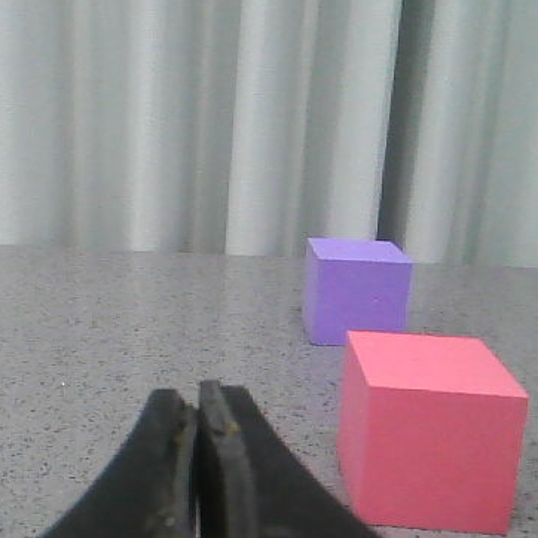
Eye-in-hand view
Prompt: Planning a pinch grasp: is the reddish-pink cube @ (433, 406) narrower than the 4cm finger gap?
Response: No.

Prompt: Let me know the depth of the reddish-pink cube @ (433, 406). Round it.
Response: 28cm.

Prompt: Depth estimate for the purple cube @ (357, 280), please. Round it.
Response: 48cm.

